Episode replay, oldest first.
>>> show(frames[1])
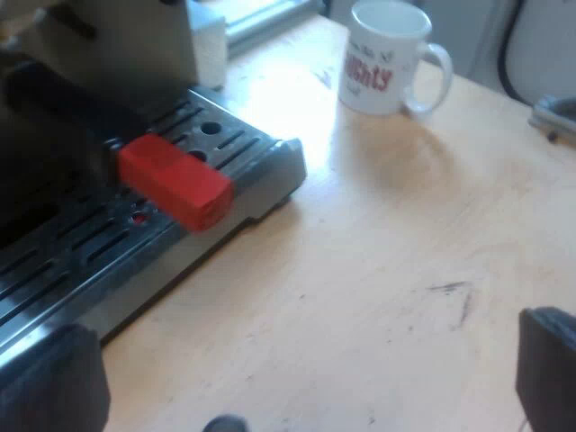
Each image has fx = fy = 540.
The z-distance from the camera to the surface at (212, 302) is 15.6 inches.
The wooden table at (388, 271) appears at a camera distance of 17.1 inches.
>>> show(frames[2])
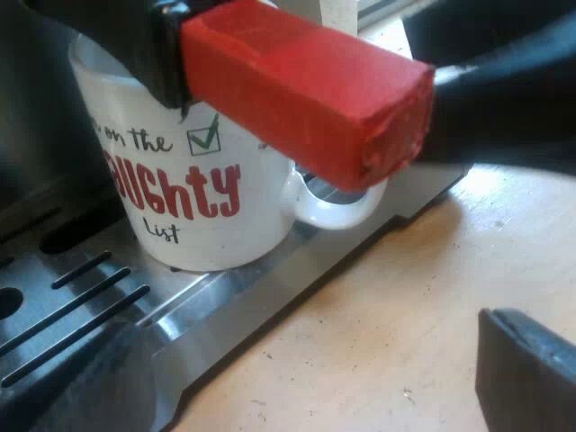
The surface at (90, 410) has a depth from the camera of 3.5 inches.
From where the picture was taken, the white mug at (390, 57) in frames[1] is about 21.2 inches away.
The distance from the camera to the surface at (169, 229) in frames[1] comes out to 14.7 inches.
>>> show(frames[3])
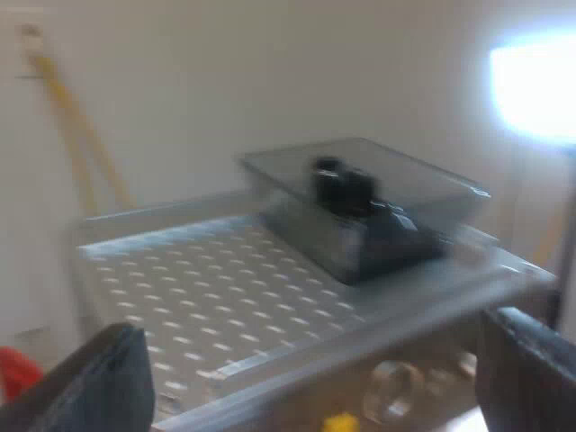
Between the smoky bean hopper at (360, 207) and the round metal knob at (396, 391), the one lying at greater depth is the smoky bean hopper.
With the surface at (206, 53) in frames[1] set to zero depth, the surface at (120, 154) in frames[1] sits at -12.7 inches.
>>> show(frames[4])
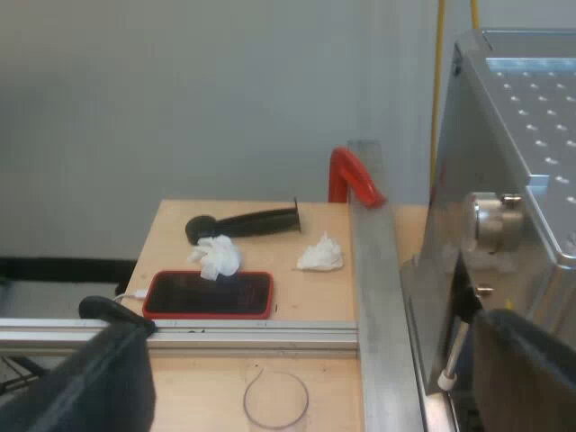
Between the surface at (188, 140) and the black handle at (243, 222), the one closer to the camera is the black handle at (243, 222).
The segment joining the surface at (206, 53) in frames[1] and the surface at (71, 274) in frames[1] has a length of 11.4 inches.
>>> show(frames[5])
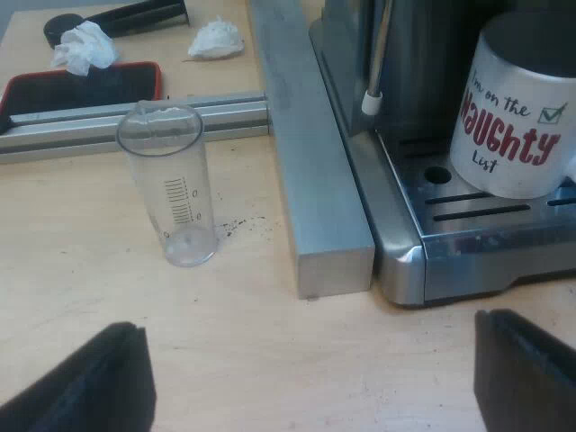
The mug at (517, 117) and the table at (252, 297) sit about 7.9 inches from each other.
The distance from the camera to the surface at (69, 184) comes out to 17.8 inches.
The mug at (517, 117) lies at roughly 12.3 inches from the camera.
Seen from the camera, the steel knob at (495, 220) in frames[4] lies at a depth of 12.0 inches.
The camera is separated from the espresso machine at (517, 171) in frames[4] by 11.7 inches.
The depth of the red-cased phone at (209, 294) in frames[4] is 24.9 inches.
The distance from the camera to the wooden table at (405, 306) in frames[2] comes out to 11.3 inches.
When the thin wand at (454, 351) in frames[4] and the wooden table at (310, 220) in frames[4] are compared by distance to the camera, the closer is the thin wand.
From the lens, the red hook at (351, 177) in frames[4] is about 28.3 inches away.
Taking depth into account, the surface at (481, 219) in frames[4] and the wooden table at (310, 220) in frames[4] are 17.7 inches apart.
